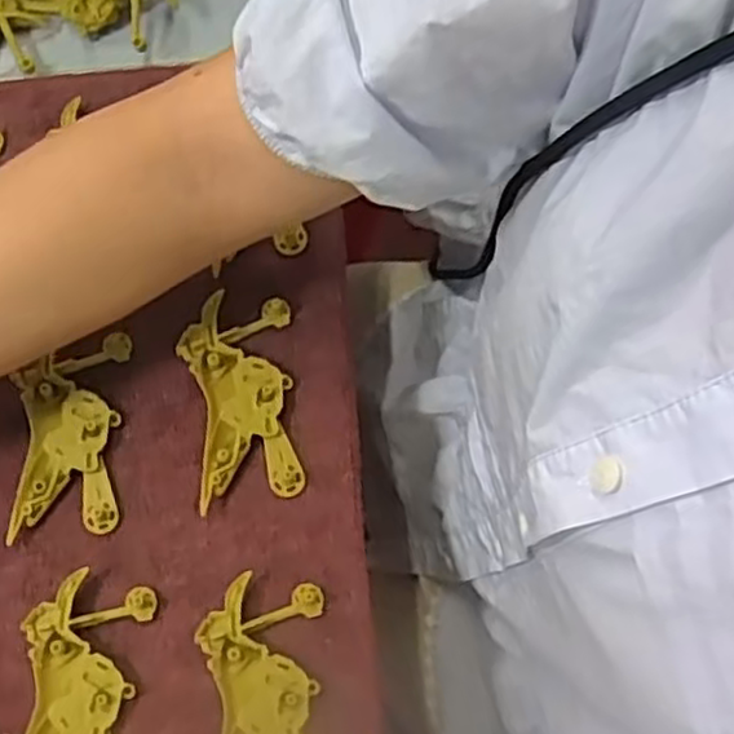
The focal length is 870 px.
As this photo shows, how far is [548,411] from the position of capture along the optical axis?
290 millimetres

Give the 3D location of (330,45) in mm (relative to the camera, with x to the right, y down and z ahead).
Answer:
(-14, -98, 282)

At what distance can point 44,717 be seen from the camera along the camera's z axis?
344 millimetres

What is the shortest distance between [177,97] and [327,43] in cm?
8.0

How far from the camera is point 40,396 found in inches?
15.67

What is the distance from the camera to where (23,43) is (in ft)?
1.60

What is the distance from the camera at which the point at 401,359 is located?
0.59 metres

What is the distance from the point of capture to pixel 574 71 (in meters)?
0.28

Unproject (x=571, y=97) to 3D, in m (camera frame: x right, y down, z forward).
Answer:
(0.060, -0.082, 0.293)

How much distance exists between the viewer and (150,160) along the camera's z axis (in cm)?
33.4

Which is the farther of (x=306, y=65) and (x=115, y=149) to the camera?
(x=115, y=149)

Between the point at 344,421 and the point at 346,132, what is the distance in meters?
0.16

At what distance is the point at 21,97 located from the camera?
0.46m

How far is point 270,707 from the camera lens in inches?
13.98

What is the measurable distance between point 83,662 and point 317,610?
0.343 feet

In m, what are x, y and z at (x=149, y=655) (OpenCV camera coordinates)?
(-0.096, 0.127, 0.362)

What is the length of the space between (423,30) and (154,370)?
21.0 centimetres

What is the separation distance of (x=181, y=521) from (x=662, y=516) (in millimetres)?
215

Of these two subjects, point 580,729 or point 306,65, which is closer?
point 306,65

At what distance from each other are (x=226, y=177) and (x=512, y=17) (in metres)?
0.12
